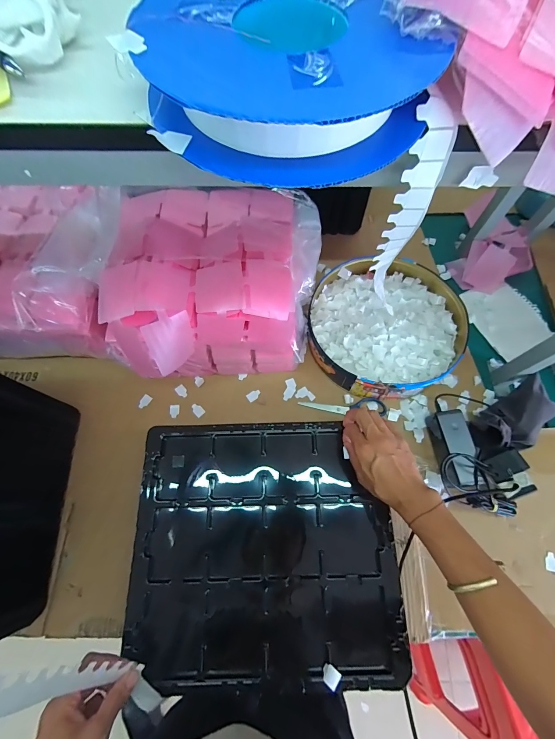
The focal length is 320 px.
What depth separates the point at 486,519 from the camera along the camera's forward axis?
0.555 metres

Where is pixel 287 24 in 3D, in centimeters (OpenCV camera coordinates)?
(0.7, -22.8, 20.8)

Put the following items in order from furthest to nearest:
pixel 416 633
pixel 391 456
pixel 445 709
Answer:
pixel 445 709
pixel 416 633
pixel 391 456

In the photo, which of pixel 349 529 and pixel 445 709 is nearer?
pixel 349 529

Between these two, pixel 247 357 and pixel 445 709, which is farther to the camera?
pixel 445 709

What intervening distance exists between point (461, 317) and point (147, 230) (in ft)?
1.980

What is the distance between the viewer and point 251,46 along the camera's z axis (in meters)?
0.200

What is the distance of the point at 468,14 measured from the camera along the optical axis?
183 mm

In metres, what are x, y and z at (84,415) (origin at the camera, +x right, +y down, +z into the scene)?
(-0.370, 0.089, 0.607)

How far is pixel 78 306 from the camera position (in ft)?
1.733

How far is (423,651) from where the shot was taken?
36.16 inches

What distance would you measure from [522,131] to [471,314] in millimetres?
563

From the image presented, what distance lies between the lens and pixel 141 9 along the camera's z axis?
0.207 m

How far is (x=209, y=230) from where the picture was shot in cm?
57.8

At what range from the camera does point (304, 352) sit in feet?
2.137

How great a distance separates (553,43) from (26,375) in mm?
845

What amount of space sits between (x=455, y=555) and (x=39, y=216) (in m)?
0.825

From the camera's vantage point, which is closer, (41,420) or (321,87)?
(321,87)

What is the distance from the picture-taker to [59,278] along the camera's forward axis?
20.02 inches

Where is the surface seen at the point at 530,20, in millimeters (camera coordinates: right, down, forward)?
(151, -209, 189)

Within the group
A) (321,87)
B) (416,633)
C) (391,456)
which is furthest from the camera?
(416,633)

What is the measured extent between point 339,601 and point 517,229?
0.912 metres

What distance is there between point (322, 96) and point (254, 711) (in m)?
0.727
